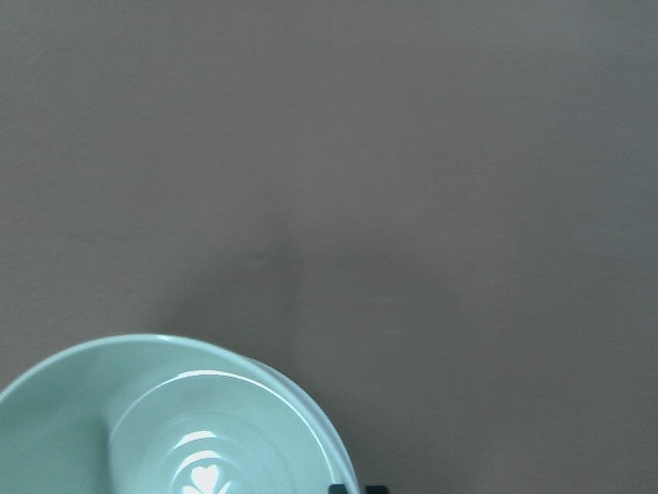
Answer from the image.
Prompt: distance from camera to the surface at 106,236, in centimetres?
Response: 17.9cm.

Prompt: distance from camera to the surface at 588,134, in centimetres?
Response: 18.5cm.

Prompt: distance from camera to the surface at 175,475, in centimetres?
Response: 17.7cm.

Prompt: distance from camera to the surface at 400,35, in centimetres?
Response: 18.3cm.

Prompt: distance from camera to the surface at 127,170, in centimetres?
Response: 18.0cm.

